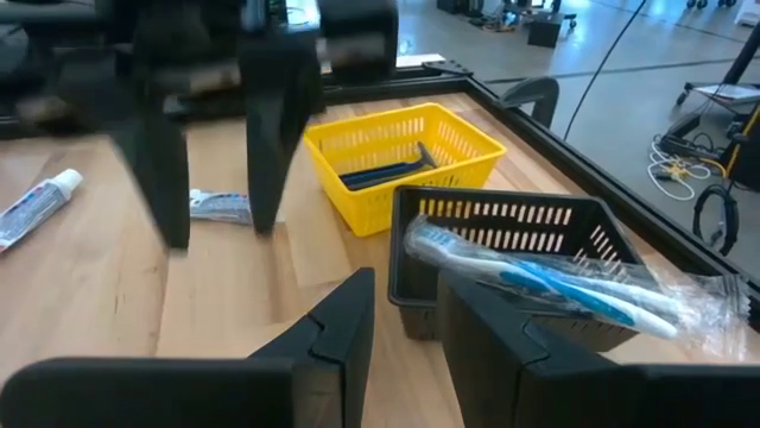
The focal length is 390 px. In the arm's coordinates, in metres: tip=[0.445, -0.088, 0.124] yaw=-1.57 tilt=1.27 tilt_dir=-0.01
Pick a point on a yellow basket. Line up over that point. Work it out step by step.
Yellow basket: at (404, 161)
Spot straight below the gripper: below the image
Offset right in the image ≈ 0.021 m
Offset up in the image ≈ 0.287 m
Image right, in the arm's axes = (cos(yaw), sin(yaw)) = (cos(-1.57), sin(-1.57)) = (0.001, -1.000)
Image up, in the arm's axes = (-sin(yaw), cos(yaw)) = (1.000, 0.001)
Move = offset right · image right + offset up · image up = 0.021 · (0.001, -1.000) + 0.287 · (1.000, 0.001) = (0.287, -0.021) m
Target = tip + move = (0.445, -0.088) + (0.287, -0.021) = (0.732, -0.109) m
Distance to move = √(0.287² + (-0.021)²) = 0.288 m
Already lined up (within 0.02 m)? 0.288 ≥ 0.02, so no
